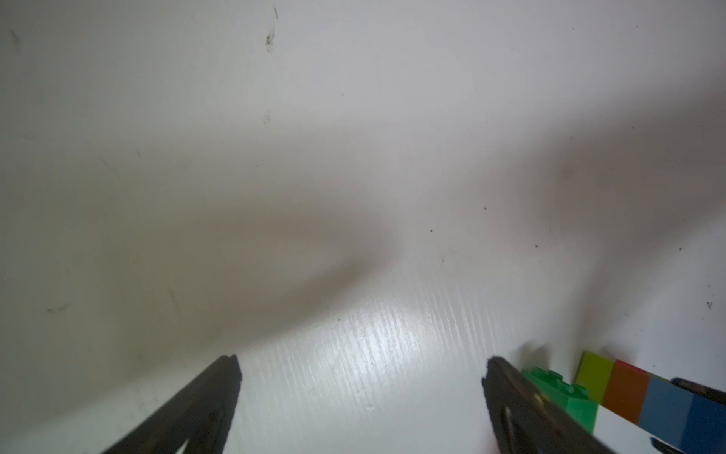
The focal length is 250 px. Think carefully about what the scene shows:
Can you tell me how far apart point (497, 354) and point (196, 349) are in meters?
0.18

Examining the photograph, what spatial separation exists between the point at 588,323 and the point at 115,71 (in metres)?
0.33

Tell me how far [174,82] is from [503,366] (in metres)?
0.17

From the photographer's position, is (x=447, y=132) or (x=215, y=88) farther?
(x=447, y=132)

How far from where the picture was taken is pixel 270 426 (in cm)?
12.8

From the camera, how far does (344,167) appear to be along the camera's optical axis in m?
0.14

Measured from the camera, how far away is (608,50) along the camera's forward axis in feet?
0.67

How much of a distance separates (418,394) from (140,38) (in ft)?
0.72

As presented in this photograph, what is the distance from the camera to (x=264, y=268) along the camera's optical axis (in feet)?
0.41

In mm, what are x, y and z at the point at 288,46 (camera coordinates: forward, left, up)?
(125, 36, 83)

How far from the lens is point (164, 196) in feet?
0.36

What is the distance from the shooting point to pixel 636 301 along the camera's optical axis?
22.5 centimetres

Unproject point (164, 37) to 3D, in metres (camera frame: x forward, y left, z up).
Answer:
(0.109, 0.085, 0.076)

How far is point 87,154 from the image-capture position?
0.335 feet

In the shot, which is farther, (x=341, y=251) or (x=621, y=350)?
(x=621, y=350)

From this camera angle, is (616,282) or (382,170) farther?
(616,282)

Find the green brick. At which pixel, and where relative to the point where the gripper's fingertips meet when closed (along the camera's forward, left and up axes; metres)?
[562,388], offset (0.067, -0.129, -0.047)

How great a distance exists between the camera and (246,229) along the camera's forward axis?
12.1cm
